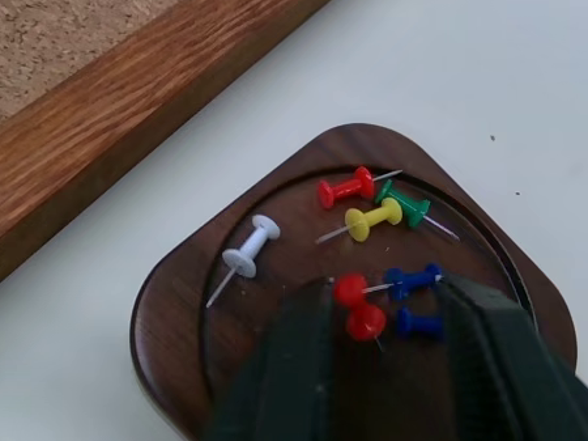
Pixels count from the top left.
Looking at this photo, what's the depth of the red pushpin at (363, 309)?
=> Around 4.6 in.
I need to know which of the tray at (183, 325) and the surface at (366, 52) is farther from the camera.
=> The surface at (366, 52) is the more distant one.
How far is the surface at (213, 289) from me, looking through this camera?
=> Roughly 4.5 in from the viewpoint.
What's the depth of the surface at (196, 333) in this frame?
=> Its depth is about 4.3 in.
I'd like to know which is nearer the camera: the surface at (230, 71) or the surface at (548, 353).
=> The surface at (548, 353) sits closer.
